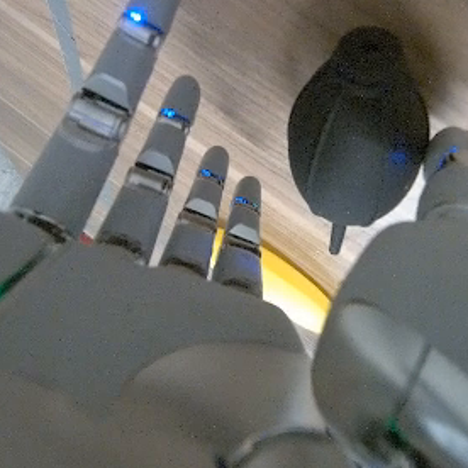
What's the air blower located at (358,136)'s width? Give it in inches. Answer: 2.0
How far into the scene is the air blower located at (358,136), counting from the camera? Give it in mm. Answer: 120
